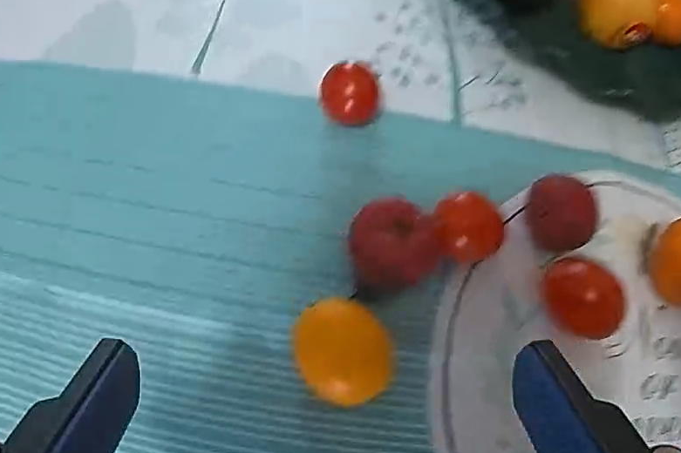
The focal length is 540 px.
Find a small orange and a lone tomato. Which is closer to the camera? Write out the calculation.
Small orange: at (343, 351), depth ≈ 16.3 cm
Lone tomato: at (350, 94), depth ≈ 22.4 cm
Comparison: 16.3 < 22.4
Closer: small orange
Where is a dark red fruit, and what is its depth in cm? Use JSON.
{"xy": [391, 242], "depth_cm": 18.4}
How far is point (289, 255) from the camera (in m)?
0.208
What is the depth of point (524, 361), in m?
0.110
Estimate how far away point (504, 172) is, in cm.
23.6
